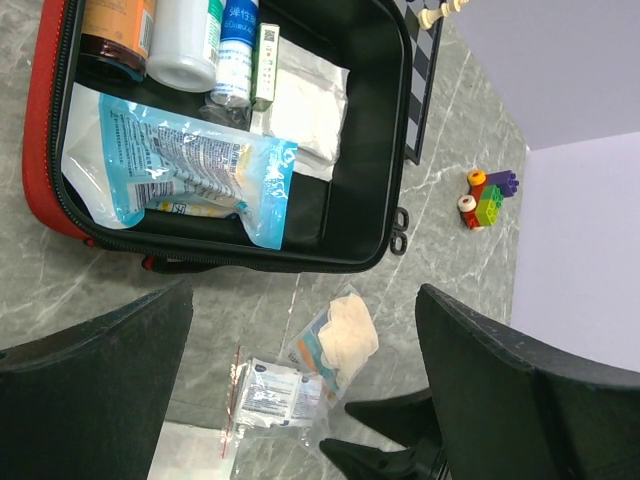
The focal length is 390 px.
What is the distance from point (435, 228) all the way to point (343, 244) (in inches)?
10.63

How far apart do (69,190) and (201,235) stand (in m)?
0.097

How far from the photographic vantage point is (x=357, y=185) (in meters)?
0.366

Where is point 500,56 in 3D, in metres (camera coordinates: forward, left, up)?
(0.699, -0.328, 0.335)

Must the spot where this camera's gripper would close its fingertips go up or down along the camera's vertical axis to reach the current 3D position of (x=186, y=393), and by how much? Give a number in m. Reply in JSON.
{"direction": "down", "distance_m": 0.099}

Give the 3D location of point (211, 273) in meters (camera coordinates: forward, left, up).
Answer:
(0.320, 0.088, -0.025)

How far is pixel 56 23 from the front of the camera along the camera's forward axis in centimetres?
18.6

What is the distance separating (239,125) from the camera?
0.305m

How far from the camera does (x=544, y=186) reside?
88.5 centimetres

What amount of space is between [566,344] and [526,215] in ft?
0.968

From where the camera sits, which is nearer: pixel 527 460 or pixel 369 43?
pixel 527 460

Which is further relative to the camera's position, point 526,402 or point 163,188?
point 163,188

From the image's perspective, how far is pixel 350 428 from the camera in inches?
17.19

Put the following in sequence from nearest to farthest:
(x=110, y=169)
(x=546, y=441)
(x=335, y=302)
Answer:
1. (x=546, y=441)
2. (x=110, y=169)
3. (x=335, y=302)

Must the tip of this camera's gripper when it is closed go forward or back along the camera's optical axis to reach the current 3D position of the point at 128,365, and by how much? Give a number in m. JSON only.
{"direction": "back", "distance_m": 0.050}

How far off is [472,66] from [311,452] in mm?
676

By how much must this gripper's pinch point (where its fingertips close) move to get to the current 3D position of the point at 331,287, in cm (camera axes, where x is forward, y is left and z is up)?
(27.3, -2.0, -3.1)

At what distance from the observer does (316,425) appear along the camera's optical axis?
400mm

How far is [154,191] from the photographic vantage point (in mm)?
247

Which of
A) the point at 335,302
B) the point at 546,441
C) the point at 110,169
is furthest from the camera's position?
the point at 335,302

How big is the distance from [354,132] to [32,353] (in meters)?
0.339

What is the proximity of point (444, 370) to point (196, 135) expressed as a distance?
0.802 feet

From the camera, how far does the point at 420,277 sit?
551 mm

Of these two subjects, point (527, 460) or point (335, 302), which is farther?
point (335, 302)

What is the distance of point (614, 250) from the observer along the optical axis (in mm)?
748

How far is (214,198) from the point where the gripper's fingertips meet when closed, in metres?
0.158

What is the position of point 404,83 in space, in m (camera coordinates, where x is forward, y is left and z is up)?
(0.342, -0.075, 0.140)
